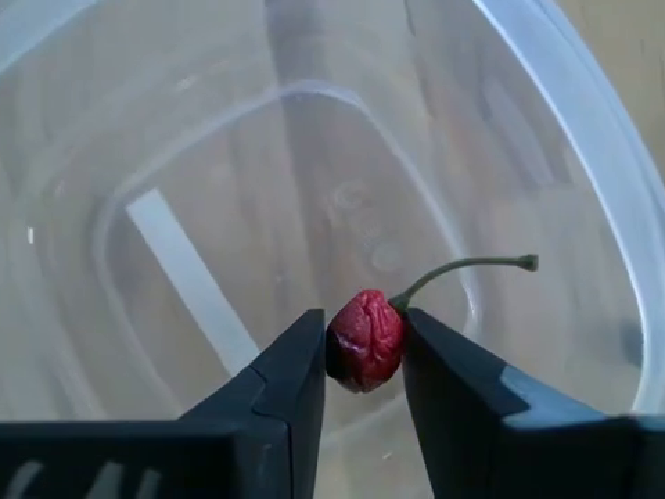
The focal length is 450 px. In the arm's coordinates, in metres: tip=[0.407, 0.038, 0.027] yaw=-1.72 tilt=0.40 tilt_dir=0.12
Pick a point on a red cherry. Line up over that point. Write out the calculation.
Red cherry: pixel (365, 338)
Going straight down, the gripper lands at: (370, 328)
Gap right in the image ≈ -0.001 m
Gap up in the image ≈ 0.000 m
Image right, in the arm's axes = (cos(yaw), sin(yaw)) = (cos(-1.72), sin(-1.72)) = (-0.149, -0.989)
Image up, in the arm's axes = (-sin(yaw), cos(yaw)) = (0.989, -0.149)
Move = gap right × image right + gap up × image up = -0.001 × (-0.149, -0.989) + 0.000 × (0.989, -0.149) = (0.000, 0.001) m
New position = tip + move = (0.407, 0.038) + (0.000, 0.001) = (0.407, 0.039) m
Length of the move = √(0.000² + 0.001²) = 0.001 m
Lined up already (within 0.02 m)? 0.001 < 0.02, so yes
